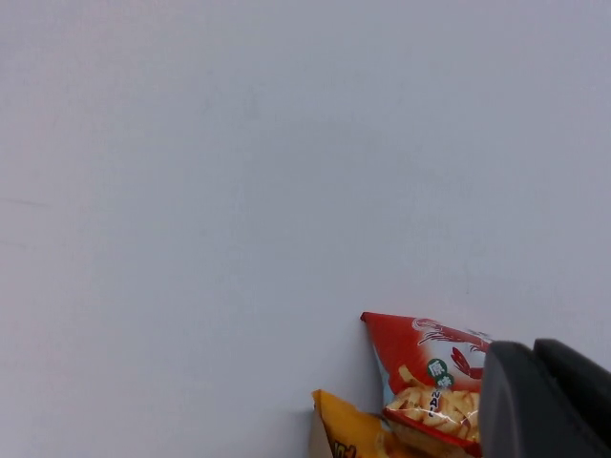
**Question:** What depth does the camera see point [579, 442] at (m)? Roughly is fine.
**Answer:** From the lens, point [579, 442] is about 0.08 m away.

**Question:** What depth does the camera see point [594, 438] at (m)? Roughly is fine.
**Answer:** From the lens, point [594, 438] is about 0.08 m away.

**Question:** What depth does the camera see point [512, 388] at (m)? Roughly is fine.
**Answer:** From the lens, point [512, 388] is about 0.09 m away.

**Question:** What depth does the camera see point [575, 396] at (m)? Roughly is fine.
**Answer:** From the lens, point [575, 396] is about 0.09 m away.

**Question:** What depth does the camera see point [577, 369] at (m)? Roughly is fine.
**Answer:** From the lens, point [577, 369] is about 0.10 m away.

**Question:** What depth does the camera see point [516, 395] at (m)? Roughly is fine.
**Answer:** From the lens, point [516, 395] is about 0.09 m away.

